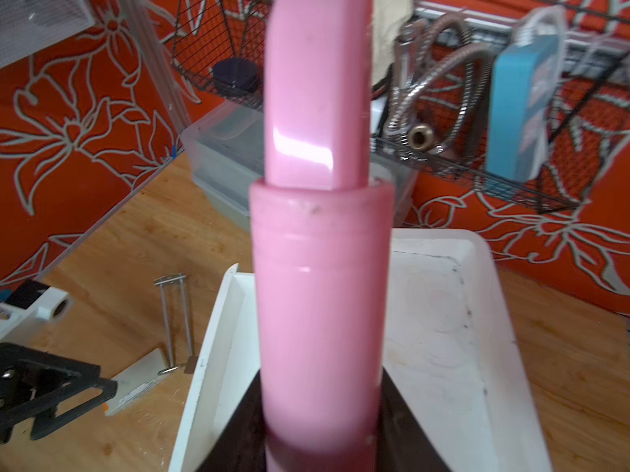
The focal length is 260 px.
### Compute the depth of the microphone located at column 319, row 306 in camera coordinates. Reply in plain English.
About 2.2 inches.

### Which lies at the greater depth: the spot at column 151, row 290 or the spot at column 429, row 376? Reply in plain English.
the spot at column 151, row 290

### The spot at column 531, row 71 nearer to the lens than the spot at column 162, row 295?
Yes

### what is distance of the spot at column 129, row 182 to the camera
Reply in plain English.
About 28.3 inches.

